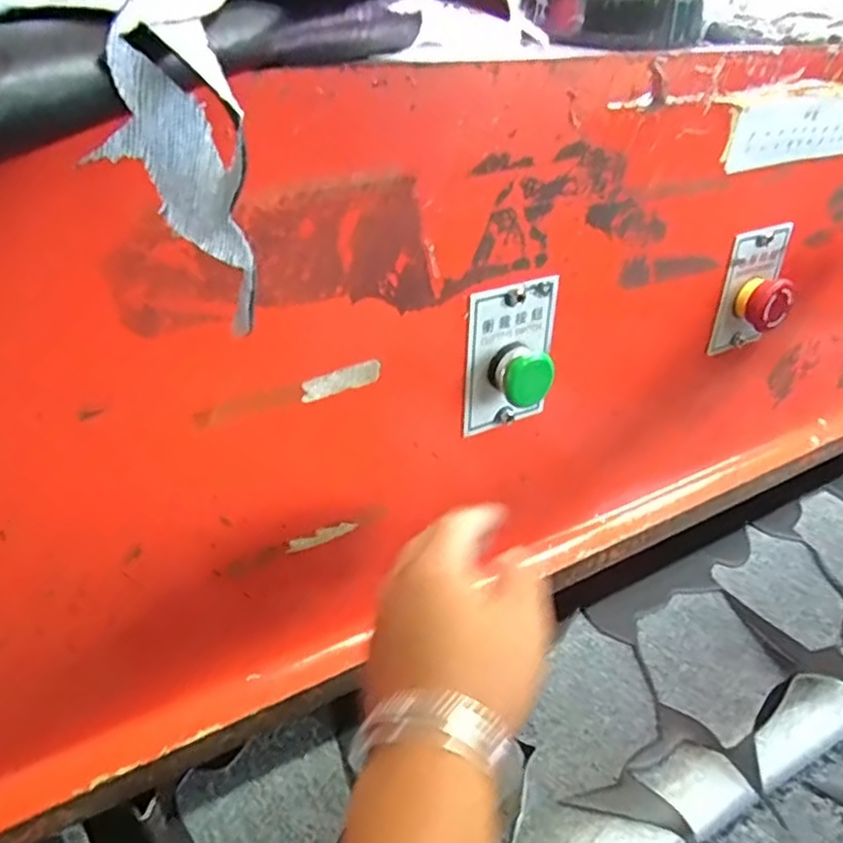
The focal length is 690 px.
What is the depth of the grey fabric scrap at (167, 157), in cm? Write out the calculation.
Opposite edges: (110, 28), (247, 333)
Actual size ≈ 9.5 cm
Size in the image = sqrt((247 - 110)^2 + (333 - 28)^2) = 334 px
Distance = focal length * actual size / size in the image = 690 * 9.5 / 334 = 19.6 cm
